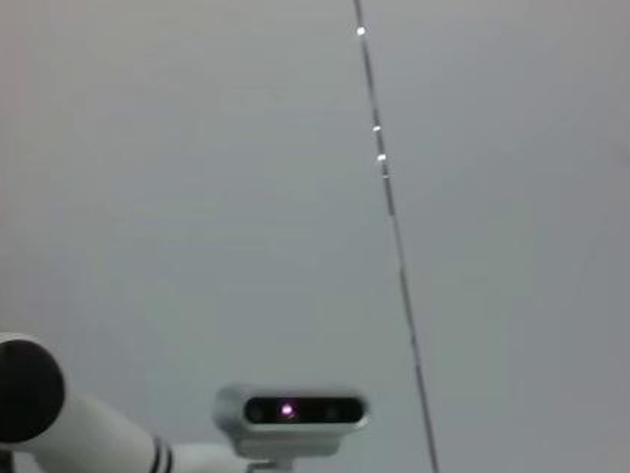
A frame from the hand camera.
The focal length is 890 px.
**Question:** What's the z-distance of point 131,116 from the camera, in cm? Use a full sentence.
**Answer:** Point 131,116 appears at a camera distance of 90 centimetres.

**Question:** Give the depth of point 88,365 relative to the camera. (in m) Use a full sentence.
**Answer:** Looking through the camera, point 88,365 is about 0.87 metres away.

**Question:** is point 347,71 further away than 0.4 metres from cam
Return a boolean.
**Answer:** True

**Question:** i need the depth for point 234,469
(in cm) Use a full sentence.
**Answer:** Point 234,469 is at a depth of 64 centimetres.

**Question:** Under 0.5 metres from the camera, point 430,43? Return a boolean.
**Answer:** False

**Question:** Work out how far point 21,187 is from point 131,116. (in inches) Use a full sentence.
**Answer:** A straight line from point 21,187 to point 131,116 would be 5 inches long.

